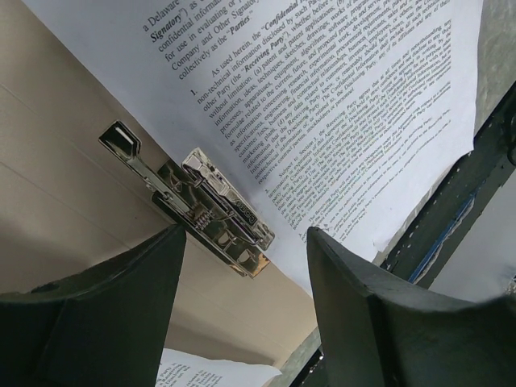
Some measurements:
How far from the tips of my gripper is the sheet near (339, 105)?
0.099 meters
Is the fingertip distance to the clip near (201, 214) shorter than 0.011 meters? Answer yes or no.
No
